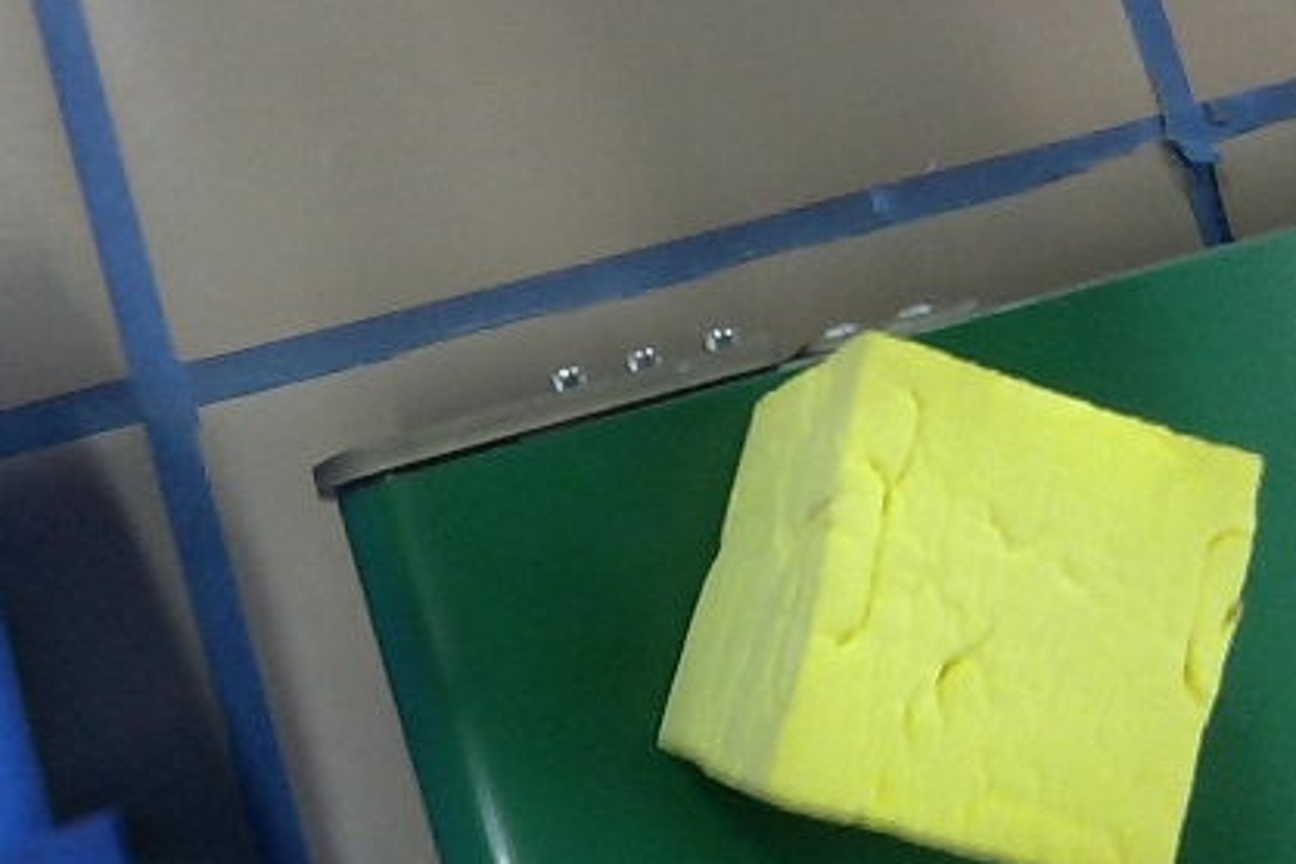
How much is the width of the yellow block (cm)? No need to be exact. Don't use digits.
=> eight centimetres
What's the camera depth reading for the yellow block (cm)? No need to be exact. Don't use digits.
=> twenty centimetres
